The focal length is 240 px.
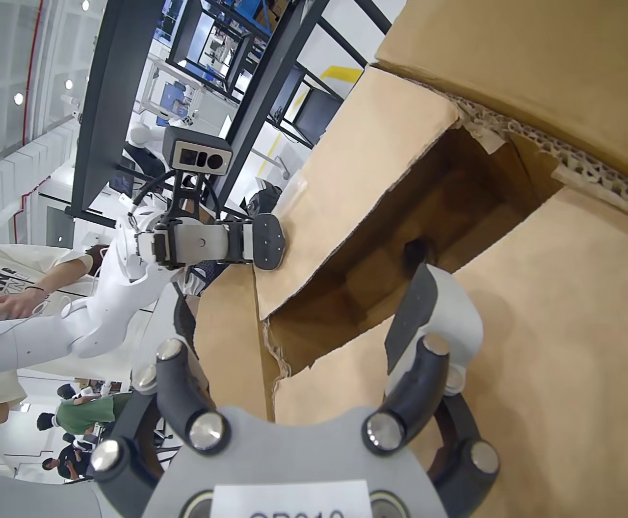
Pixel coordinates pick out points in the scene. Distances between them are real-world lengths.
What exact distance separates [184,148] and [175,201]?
0.195 ft

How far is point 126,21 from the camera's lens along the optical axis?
40.7cm

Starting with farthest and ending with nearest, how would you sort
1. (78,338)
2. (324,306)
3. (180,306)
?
(78,338), (324,306), (180,306)

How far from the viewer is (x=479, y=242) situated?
0.753 feet

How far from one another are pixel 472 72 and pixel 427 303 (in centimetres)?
13.2

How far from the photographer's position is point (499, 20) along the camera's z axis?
10.7cm

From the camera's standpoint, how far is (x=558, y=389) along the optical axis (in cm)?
7.6

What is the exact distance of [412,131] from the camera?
5.84 inches

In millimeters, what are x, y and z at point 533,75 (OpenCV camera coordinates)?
(102, -82, 93)

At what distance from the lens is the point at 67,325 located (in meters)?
0.419

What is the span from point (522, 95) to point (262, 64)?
2.689 feet

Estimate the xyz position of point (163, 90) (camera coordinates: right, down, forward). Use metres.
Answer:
(-1.551, -1.813, 2.438)

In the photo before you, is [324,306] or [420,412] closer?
[420,412]

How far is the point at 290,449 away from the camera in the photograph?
5.5 centimetres

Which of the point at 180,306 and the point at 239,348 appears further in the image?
the point at 239,348

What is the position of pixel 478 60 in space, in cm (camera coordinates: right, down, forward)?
(9.3, -10.7, 11.6)

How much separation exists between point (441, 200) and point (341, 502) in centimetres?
28.3

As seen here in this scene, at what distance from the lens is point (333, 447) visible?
0.056 m

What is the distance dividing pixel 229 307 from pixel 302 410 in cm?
15.6

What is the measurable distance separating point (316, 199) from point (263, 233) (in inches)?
2.79

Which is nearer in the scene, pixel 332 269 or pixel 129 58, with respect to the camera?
pixel 332 269

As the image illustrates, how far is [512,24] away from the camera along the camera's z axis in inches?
3.99

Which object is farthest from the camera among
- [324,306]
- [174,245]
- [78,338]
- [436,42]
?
[78,338]
